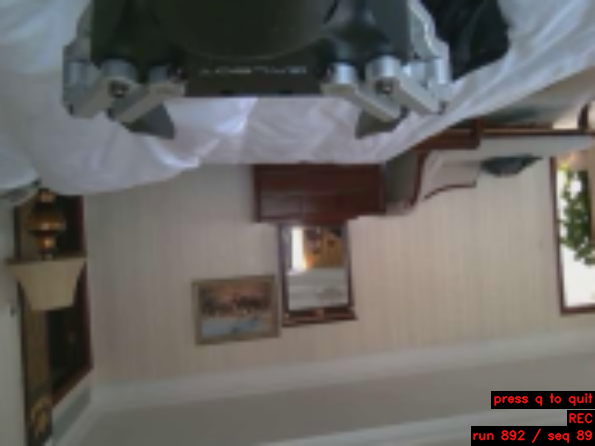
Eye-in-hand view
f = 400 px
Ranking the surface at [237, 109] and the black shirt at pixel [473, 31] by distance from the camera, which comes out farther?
For the surface at [237, 109] versus the black shirt at pixel [473, 31], the deeper object is the black shirt at pixel [473, 31].
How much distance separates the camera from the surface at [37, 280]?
The distance between the lens and the surface at [37, 280] is 2.23 m.
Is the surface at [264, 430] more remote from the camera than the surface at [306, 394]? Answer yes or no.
no
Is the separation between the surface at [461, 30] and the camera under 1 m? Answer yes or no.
yes
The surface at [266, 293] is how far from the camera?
The depth of the surface at [266, 293] is 3.82 m.
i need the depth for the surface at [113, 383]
The distance between the camera and the surface at [113, 383] comes out to 3.57 m.
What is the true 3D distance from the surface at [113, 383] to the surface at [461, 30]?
A string stretched from the surface at [113, 383] to the surface at [461, 30] would measure 3.97 m.
